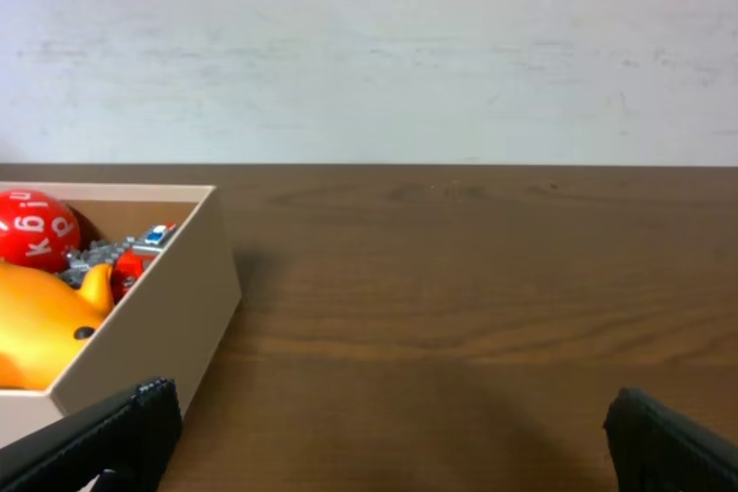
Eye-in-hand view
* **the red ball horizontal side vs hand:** left
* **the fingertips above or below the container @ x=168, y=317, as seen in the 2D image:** below
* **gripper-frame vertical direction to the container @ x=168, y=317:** down
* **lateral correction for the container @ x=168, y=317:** left
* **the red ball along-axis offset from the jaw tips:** 207 mm
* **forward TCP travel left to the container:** 157 mm
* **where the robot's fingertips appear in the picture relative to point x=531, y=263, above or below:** below
